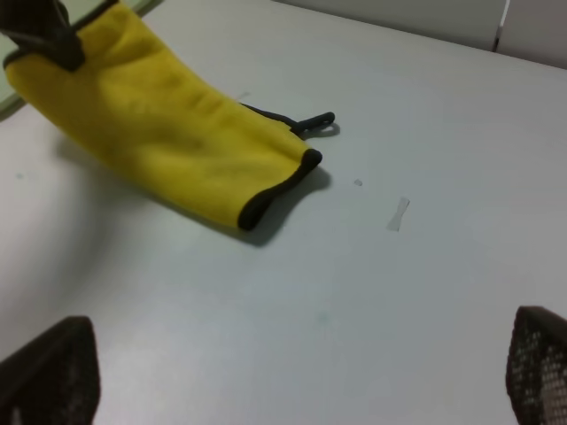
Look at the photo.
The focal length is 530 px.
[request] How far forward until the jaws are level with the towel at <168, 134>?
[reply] Close to 38.8 centimeters.
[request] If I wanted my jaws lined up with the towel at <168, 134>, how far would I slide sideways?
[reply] Best guess: 10.8 centimeters left.
